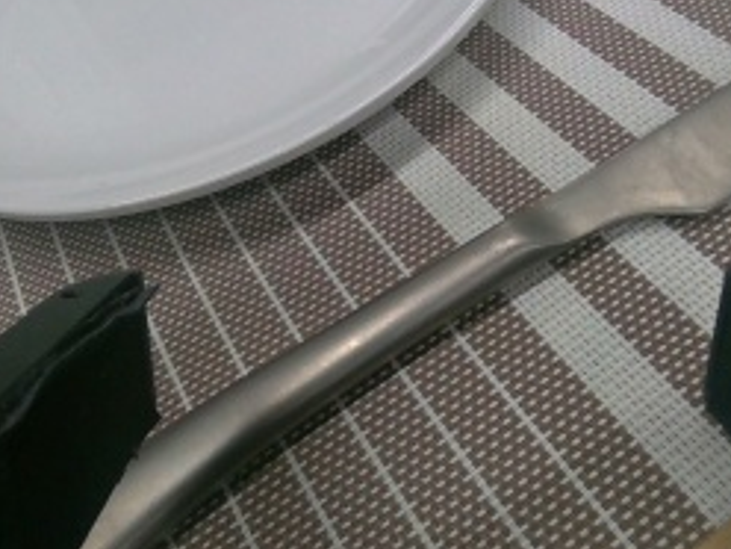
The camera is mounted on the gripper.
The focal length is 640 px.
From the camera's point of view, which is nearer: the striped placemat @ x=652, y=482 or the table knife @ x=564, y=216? The striped placemat
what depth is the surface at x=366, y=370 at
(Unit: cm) 12.0 cm
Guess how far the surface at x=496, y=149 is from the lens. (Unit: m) 0.143 m
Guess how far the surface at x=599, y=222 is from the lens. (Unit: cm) 12.5 cm
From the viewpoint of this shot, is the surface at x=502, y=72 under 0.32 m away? Yes
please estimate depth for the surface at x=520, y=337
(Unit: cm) 11.9 cm
